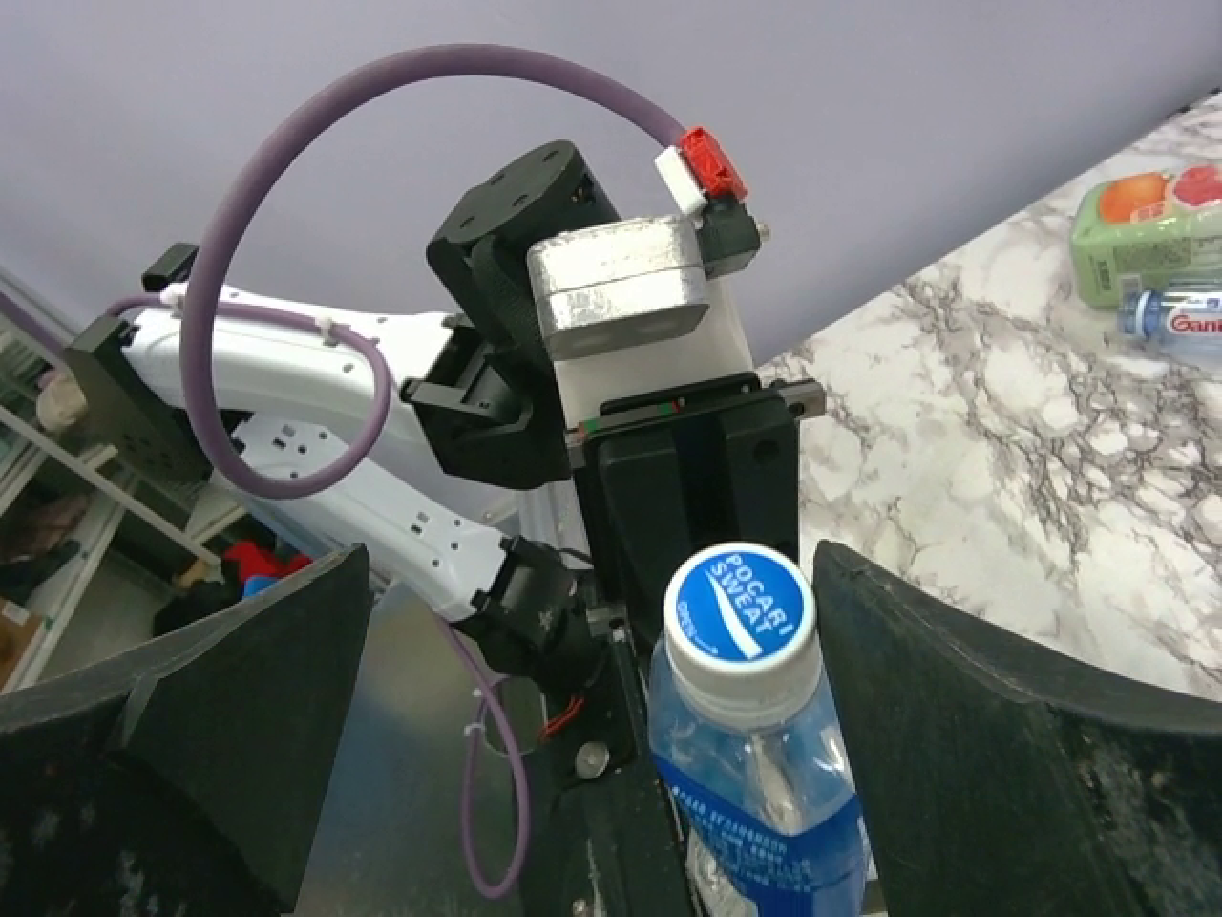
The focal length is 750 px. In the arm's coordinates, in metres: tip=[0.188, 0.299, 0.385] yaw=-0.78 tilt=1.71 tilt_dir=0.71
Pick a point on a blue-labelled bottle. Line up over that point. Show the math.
Blue-labelled bottle: at (745, 730)
Going straight down, the gripper lands at: (684, 669)
Gap right in the picture ≈ 0.011 m
Gap up in the picture ≈ -0.017 m
Picture right, in the arm's axes = (cos(yaw), sin(yaw)) = (cos(-0.78), sin(-0.78)) = (0.711, -0.703)
Picture up, in the arm's axes = (-sin(yaw), cos(yaw)) = (0.703, 0.711)
Move = gap right × picture right + gap up × picture up = 0.011 × (0.711, -0.703) + (-0.017) × (0.703, 0.711) = (-0.004, -0.020) m
New position = tip + move = (0.188, 0.299) + (-0.004, -0.020) = (0.184, 0.279) m
Distance to move = √((-0.004)² + (-0.020)²) = 0.02040 m
Lined up before the move (within 0.02 m)? 0.02040 ≥ 0.02, so no
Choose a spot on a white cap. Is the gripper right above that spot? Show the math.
White cap: at (745, 654)
Going straight down, the gripper lands at: (684, 669)
Gap right in the picture ≈ 0.022 m
Gap up in the picture ≈ -0.016 m
Picture right, in the arm's axes = (cos(yaw), sin(yaw)) = (cos(-0.78), sin(-0.78)) = (0.711, -0.703)
Picture up, in the arm's axes = (-sin(yaw), cos(yaw)) = (0.703, 0.711)
Move = gap right × picture right + gap up × picture up = 0.022 × (0.711, -0.703) + (-0.016) × (0.703, 0.711) = (0.004, -0.027) m
New position = tip + move = (0.188, 0.299) + (0.004, -0.027) = (0.192, 0.272) m
Distance to move = √(0.004² + (-0.027)²) = 0.027 m
Lined up (within 0.02 m)? 0.027 ≥ 0.02, so no
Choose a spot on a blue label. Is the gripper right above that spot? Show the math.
Blue label: at (739, 602)
Going straight down, the gripper lands at: (684, 669)
Gap right in the picture ≈ 0.023 m
Gap up in the picture ≈ -0.006 m (measured in the arm's xy plane; from this camera angle, the point appears above the landing spot)
Picture right, in the arm's axes = (cos(yaw), sin(yaw)) = (cos(-0.78), sin(-0.78)) = (0.711, -0.703)
Picture up, in the arm's axes = (-sin(yaw), cos(yaw)) = (0.703, 0.711)
Move = gap right × picture right + gap up × picture up = 0.023 × (0.711, -0.703) + (-0.006) × (0.703, 0.711) = (0.012, -0.020) m
New position = tip + move = (0.188, 0.299) + (0.012, -0.020) = (0.200, 0.279) m
Distance to move = √(0.012² + (-0.020)²) = 0.023 m
Lined up (within 0.02 m)? 0.023 ≥ 0.02, so no
